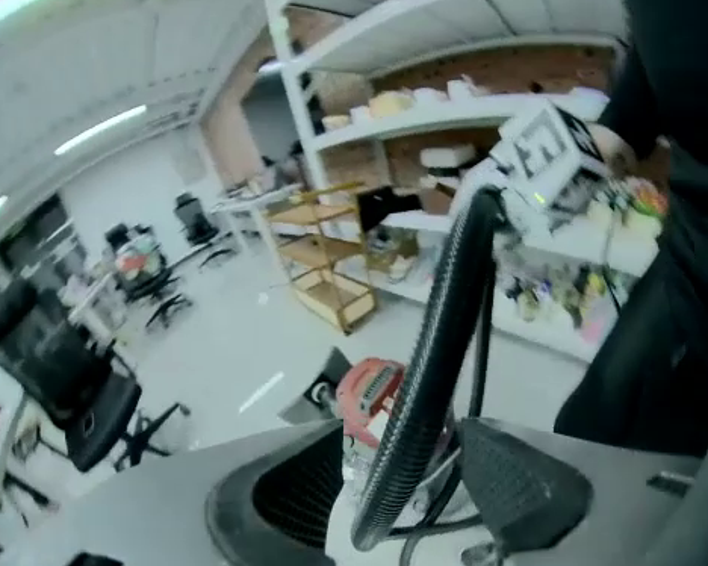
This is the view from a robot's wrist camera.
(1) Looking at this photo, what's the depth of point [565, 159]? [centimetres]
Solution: 14 centimetres
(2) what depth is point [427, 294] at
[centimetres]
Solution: 122 centimetres
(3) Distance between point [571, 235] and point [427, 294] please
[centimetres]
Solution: 77 centimetres
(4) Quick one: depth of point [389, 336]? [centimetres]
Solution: 129 centimetres
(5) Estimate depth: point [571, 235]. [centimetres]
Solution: 59 centimetres
